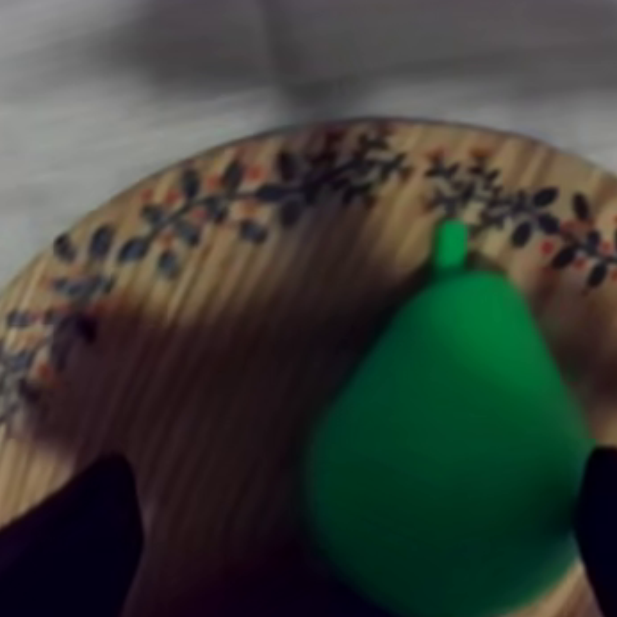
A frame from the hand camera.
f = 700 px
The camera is 17.7 cm above the tabletop.
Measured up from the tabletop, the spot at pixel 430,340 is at 3.4 cm.
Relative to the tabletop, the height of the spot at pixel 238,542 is 0.0 cm.
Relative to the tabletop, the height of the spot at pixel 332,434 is 2.9 cm.
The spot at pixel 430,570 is 4.2 cm above the tabletop.
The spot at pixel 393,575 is 3.9 cm above the tabletop.
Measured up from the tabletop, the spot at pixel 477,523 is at 4.5 cm.
